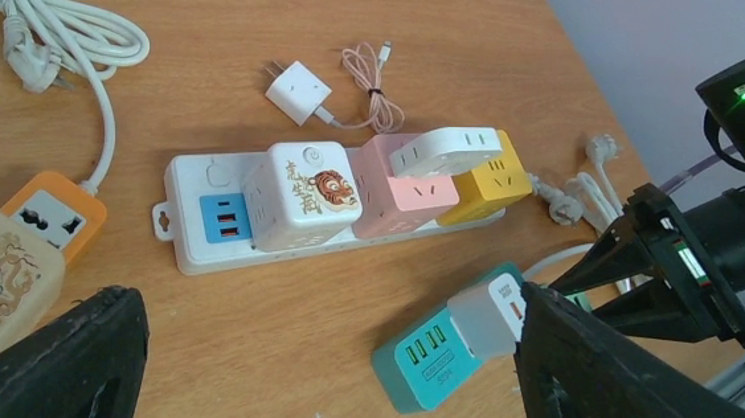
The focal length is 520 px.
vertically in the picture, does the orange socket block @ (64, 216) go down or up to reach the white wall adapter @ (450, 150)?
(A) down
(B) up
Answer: (B) up
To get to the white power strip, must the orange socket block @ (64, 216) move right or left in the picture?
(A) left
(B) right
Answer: (B) right
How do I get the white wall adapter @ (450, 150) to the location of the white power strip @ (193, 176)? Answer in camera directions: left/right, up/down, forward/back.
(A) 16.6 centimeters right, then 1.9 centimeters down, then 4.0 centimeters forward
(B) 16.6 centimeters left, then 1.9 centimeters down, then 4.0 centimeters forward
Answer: (B) 16.6 centimeters left, then 1.9 centimeters down, then 4.0 centimeters forward
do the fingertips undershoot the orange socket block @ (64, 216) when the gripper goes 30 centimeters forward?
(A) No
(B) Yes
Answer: (A) No
